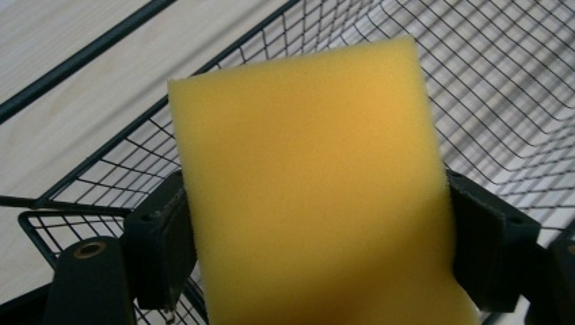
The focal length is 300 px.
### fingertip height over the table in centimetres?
8.0 cm.

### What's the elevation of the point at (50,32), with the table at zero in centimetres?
0.0 cm.

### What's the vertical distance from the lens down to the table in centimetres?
19.3 cm.

